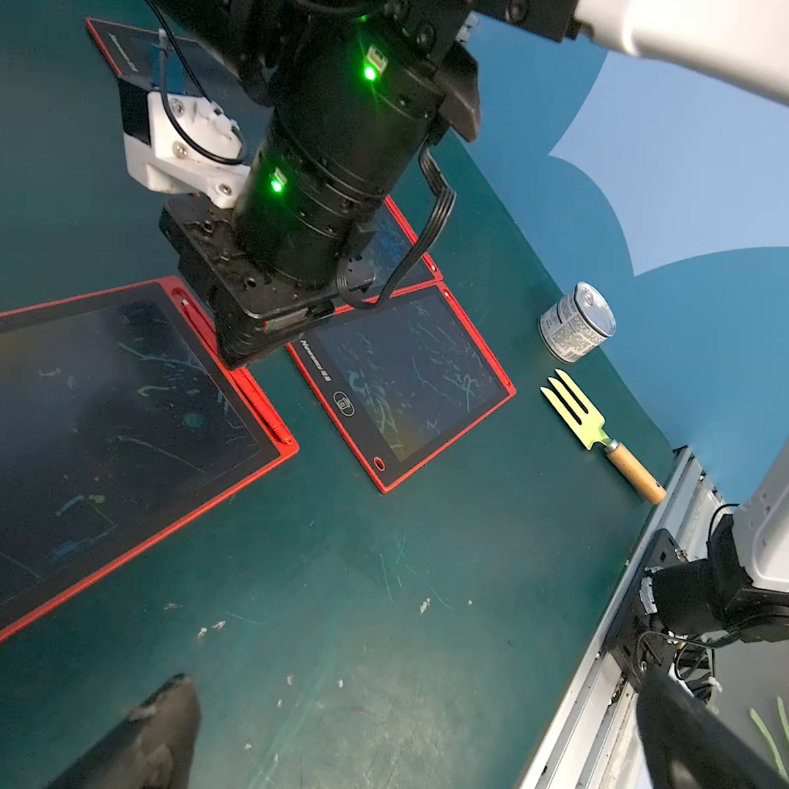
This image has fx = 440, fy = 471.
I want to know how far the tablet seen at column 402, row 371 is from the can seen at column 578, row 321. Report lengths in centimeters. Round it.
approximately 25cm
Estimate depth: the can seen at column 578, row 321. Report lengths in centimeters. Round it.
approximately 52cm
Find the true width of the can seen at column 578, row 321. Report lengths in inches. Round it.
approximately 4in
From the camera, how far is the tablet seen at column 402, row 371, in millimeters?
approximately 387mm
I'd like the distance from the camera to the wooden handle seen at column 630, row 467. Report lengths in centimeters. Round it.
approximately 51cm
